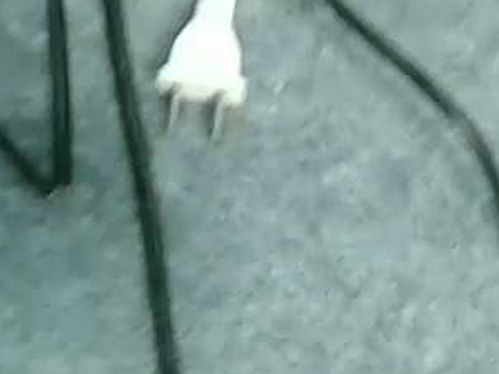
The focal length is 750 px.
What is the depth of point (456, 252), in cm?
22.6
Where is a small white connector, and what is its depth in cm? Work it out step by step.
Location: (202, 70)
Opposite edges: (177, 36), (241, 66)
Size in pixels = sqrt((241 - 177)^2 + (66 - 36)^2) = 71 px
Real size: about 1.9 cm
Depth = focal length * real size / size in pixels = 750 * 1.9 / 71 = 20.1 cm
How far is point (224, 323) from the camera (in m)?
0.212
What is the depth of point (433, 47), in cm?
23.3
